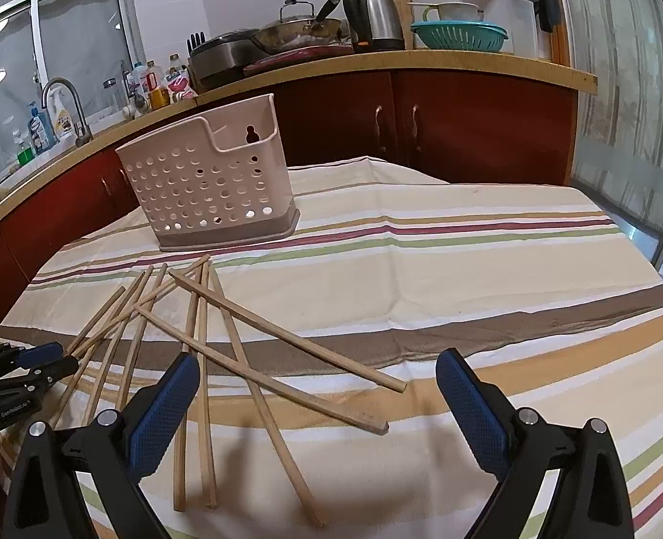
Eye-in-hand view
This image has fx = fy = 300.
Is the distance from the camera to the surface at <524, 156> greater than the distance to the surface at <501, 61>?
yes
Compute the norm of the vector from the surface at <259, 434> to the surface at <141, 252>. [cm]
31.6 cm
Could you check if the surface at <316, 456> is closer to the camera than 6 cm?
no
